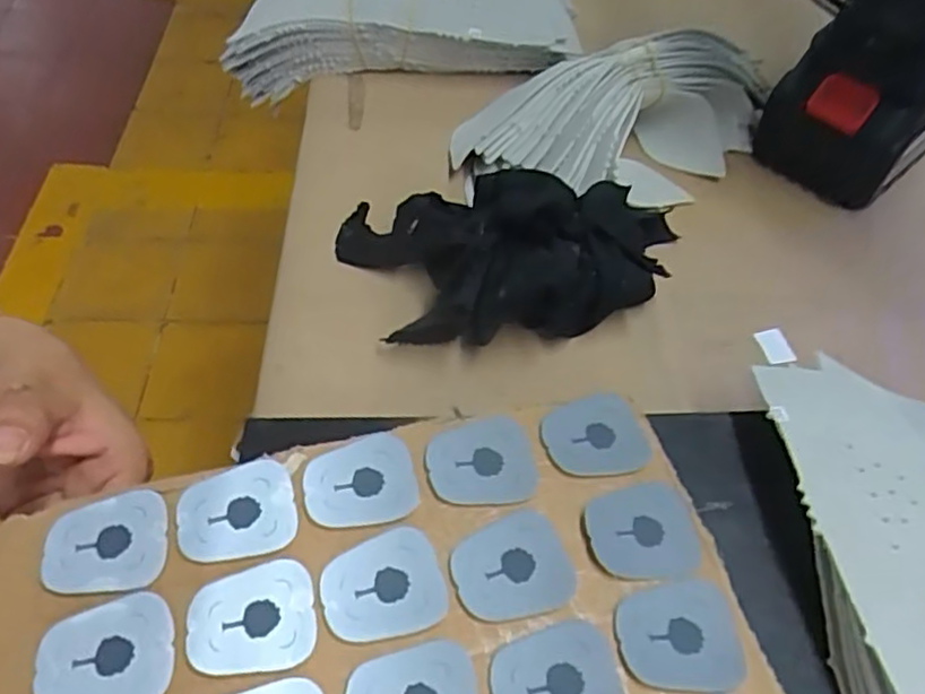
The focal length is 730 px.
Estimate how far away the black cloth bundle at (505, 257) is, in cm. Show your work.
Edge pixels: (338, 261), (672, 231)
Actual size: about 15.4 cm
Size in the image = sqrt((672 - 338)^2 + (261 - 231)^2) = 335 px
Depth = focal length * actual size / size in the image = 730 * 15.4 / 335 = 33.6 cm
